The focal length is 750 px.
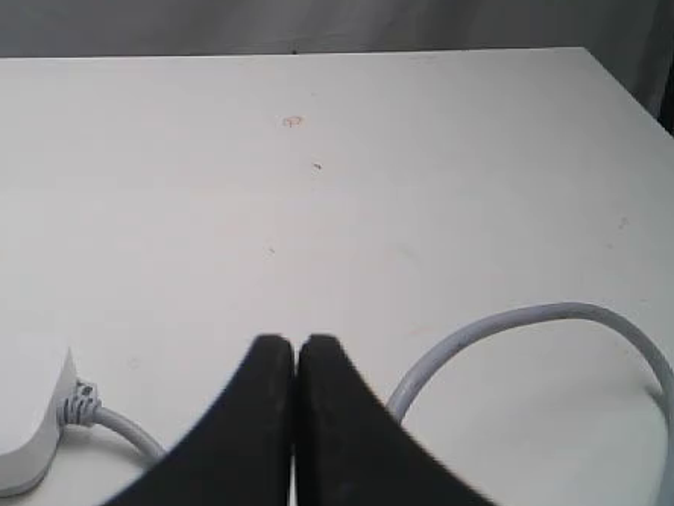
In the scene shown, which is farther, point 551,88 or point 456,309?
point 551,88

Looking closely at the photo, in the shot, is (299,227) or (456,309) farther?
(299,227)

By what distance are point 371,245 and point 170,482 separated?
0.38m

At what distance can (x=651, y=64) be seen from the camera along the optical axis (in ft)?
3.49

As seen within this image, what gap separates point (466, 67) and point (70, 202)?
0.37 meters

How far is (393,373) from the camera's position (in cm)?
36.8

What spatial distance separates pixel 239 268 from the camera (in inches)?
16.78

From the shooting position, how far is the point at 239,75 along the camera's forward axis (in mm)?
634

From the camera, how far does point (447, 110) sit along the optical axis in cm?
59.6

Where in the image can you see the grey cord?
(671,398)

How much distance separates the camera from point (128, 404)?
344 mm

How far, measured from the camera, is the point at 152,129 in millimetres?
551

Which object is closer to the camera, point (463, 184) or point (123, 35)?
point (463, 184)

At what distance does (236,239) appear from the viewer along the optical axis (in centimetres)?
44.8

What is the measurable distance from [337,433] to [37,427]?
0.803 ft

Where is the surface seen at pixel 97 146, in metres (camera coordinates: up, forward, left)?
(0.077, 0.530, 0.173)

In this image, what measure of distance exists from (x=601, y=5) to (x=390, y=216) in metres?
0.69

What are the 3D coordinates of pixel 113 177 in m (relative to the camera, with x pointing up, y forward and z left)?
(0.051, 0.497, 0.152)
